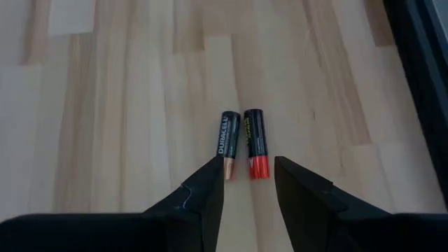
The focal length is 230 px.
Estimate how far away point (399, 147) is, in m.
0.164
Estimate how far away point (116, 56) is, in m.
0.192
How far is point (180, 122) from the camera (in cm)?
17.5
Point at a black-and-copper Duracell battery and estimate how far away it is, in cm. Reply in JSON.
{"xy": [231, 118], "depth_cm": 16.3}
